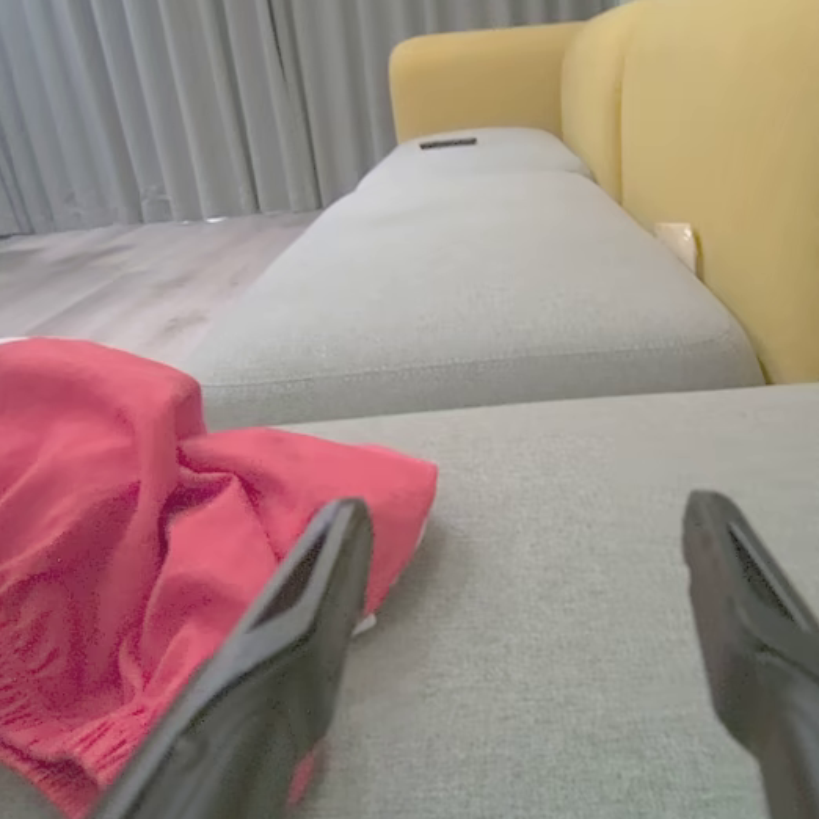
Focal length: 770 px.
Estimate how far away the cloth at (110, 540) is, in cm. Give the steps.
Actual span ≈ 13.5 cm
Endpoints: (24, 775), (174, 371)
Apparent span = √((174 - 24)² + (775 - 371)²) = 431 px
Depth = focal length · actual span / apparent span = 770 · 13.5 / 431 = 24.1 cm
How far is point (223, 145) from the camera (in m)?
3.590
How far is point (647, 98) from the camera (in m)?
1.311
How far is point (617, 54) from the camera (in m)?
1.588
